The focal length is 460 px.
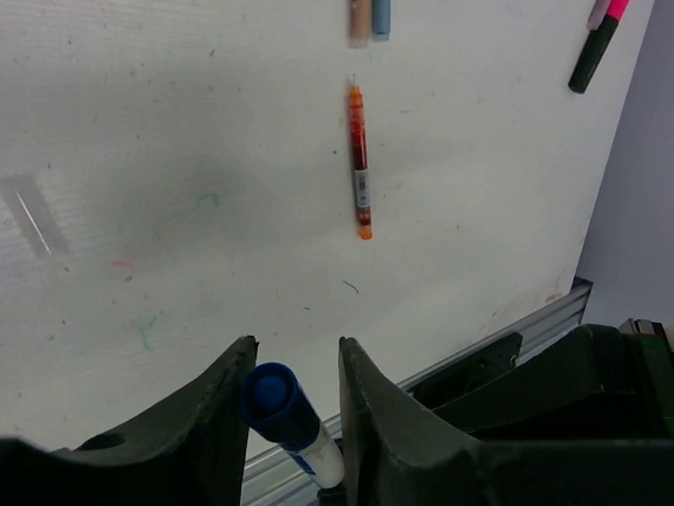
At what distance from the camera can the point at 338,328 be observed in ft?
1.285

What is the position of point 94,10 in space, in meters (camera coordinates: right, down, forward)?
(-0.111, -0.111, 0.209)

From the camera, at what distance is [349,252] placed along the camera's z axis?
1.210ft

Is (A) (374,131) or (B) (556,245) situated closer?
(A) (374,131)

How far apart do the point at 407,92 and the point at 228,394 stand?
0.303 m

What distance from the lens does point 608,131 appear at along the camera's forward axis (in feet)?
1.928

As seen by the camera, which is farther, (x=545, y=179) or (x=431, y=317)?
(x=545, y=179)

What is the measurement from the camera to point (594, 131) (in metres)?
0.564

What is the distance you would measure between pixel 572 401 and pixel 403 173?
0.272 metres

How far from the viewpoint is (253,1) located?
0.254 metres

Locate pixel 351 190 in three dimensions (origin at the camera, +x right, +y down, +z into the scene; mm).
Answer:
(11, -46, 348)

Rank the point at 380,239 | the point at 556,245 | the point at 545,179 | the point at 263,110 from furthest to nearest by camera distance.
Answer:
1. the point at 556,245
2. the point at 545,179
3. the point at 380,239
4. the point at 263,110

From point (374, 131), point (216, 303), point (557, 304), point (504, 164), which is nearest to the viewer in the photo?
point (216, 303)

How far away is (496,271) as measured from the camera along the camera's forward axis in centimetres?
53.1

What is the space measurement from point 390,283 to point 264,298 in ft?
0.434

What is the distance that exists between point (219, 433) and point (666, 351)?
0.402ft

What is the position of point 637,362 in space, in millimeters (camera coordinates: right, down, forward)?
(83, 30, 126)

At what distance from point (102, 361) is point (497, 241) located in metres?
0.403

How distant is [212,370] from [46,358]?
0.635 ft

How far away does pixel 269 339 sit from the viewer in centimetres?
34.6

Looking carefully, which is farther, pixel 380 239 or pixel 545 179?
pixel 545 179

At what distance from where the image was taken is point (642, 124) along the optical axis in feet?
2.025

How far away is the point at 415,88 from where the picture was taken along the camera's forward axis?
0.353m
